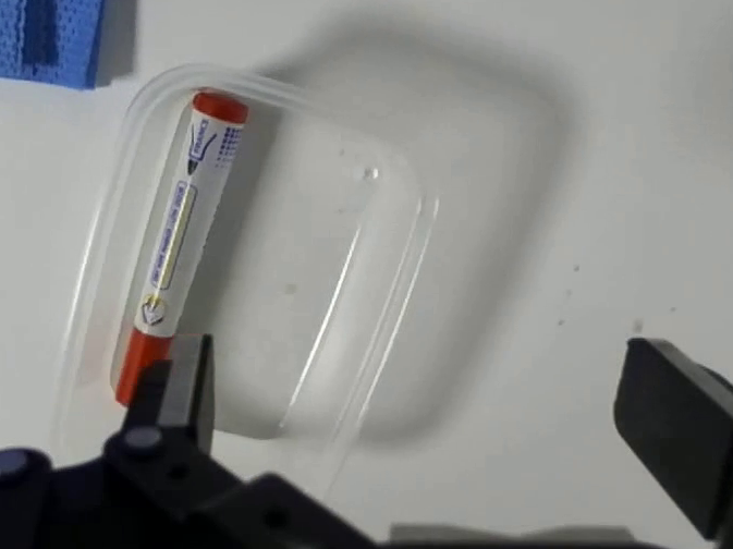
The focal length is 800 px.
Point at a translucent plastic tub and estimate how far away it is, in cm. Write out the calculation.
Position in the image: (322, 224)
Edge pixels: (89, 248), (397, 336)
Size in the image = √((397 − 89)² + (336 − 248)²) = 320 px
Physical size ≈ 13.5 cm
Distance from the camera = focal length × physical size / size in the image = 800 × 13.5 / 320 = 33.8 cm
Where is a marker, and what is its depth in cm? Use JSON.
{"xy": [216, 110], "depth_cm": 30.1}
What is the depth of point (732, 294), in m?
0.344
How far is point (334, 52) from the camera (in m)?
0.302
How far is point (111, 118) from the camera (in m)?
0.307
